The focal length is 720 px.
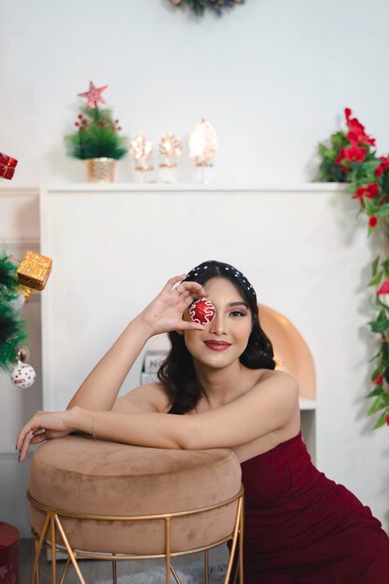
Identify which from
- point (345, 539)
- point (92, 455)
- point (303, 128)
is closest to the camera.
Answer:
point (92, 455)

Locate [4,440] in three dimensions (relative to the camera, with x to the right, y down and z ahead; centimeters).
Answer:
(-81, 64, 306)

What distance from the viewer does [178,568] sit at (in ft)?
8.55

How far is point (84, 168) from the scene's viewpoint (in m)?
3.06

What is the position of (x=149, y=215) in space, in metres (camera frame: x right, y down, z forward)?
(-0.17, -0.29, 2.75)

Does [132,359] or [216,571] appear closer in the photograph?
[132,359]

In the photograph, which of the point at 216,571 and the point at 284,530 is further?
the point at 216,571

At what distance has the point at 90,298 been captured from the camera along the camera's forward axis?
274 cm

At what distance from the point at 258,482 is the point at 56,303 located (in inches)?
51.3

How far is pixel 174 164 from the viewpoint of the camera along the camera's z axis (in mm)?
2945

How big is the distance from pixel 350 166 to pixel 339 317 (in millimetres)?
608

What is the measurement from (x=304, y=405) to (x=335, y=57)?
59.7 inches

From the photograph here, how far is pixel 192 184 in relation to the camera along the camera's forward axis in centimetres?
274

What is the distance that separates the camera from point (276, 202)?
2.79 meters

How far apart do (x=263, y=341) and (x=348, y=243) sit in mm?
1045

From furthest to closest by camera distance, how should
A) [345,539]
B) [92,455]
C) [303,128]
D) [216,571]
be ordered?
[303,128]
[216,571]
[345,539]
[92,455]

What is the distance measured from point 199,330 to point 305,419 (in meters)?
1.38

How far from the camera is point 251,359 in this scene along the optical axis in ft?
6.24

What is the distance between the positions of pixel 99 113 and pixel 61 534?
2.01 metres

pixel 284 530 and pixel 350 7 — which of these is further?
pixel 350 7

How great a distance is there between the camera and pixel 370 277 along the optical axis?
9.39 feet

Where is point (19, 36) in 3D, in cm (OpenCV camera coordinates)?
(-73, -107, 300)

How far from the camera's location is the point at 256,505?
172 centimetres
